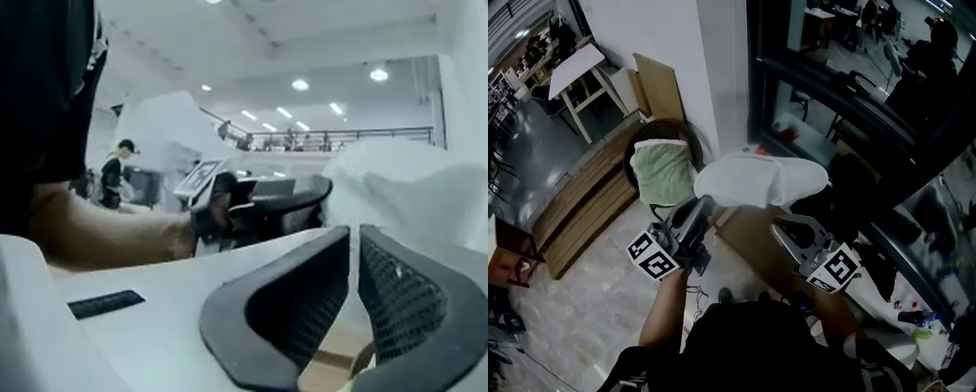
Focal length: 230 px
Question: Could you estimate how far the surface at <142, 33> is from the camera?
Options: 1.28 m | 2.74 m
Answer: 2.74 m

Question: Could you estimate how far the surface at <230, 19> is from the camera?
Options: 3.00 m | 4.73 m | 7.47 m | 1.90 m
Answer: 1.90 m

Question: Could you estimate how far the surface at <415, 269> is from the camera?
Options: 0.13 m | 0.03 m | 0.25 m | 0.06 m
Answer: 0.06 m

